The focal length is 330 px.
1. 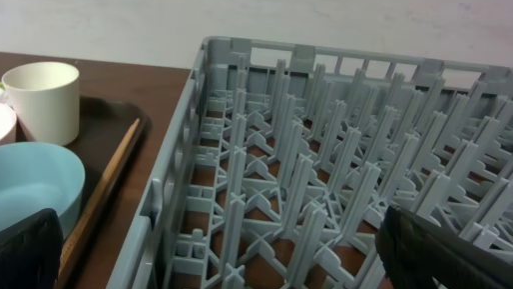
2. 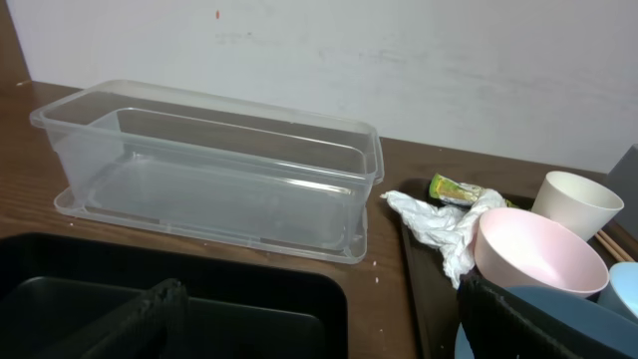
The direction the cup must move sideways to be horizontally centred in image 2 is left.
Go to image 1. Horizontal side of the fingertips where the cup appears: left
